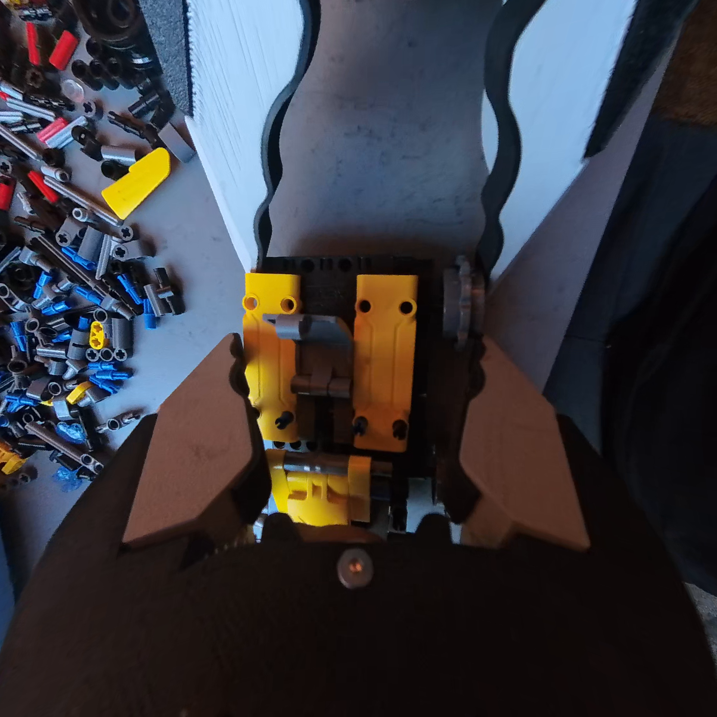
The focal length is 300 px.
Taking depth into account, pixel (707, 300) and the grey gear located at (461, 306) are 210 mm apart.
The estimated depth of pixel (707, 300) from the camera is 198 mm.
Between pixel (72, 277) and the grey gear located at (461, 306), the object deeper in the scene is pixel (72, 277).
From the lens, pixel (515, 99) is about 74 mm away.
